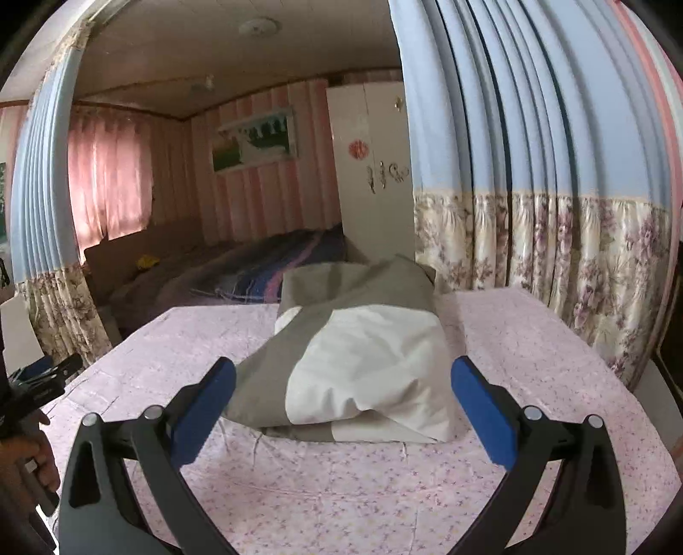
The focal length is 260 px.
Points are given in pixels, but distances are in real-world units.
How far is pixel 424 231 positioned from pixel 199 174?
371.6 cm

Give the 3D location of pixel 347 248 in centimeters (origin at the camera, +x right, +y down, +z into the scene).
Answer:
(5.4, -33.5, 273.2)

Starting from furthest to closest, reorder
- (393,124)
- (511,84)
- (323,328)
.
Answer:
(393,124) > (511,84) > (323,328)

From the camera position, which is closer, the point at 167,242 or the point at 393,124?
the point at 393,124

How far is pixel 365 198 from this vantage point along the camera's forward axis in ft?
8.40

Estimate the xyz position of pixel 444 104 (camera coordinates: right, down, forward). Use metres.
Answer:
(0.217, -0.376, 0.439)

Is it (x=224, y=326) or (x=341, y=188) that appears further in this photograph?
(x=341, y=188)

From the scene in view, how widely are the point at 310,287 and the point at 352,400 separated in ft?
0.84

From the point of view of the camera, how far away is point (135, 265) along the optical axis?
2.23 metres

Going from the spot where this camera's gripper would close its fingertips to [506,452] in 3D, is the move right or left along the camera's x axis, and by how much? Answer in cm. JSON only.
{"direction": "right", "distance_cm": 4.9}

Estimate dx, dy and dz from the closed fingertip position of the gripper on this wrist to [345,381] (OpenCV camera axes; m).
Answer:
(0.001, 0.053, 0.093)

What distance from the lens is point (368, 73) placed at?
249.8 cm

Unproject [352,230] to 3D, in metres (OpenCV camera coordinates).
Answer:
(0.107, -0.517, 2.685)

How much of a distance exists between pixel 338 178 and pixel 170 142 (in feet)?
8.39

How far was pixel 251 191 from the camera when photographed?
3230mm

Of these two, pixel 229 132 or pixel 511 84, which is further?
pixel 229 132

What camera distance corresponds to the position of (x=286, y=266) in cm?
174.2

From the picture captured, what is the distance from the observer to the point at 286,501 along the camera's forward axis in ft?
0.58

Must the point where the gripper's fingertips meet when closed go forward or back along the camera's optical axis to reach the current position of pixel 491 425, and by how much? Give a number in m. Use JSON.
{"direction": "back", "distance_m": 0.059}

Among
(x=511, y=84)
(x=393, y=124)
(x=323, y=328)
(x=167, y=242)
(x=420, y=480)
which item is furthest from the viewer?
(x=167, y=242)

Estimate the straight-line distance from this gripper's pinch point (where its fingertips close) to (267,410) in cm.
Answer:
16.5

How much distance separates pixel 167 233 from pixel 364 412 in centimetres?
349.2

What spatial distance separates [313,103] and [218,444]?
3.50 metres

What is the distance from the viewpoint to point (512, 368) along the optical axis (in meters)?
0.30

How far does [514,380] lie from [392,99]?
2784 mm

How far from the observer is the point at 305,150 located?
9.794ft

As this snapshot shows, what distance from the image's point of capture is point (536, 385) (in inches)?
9.99
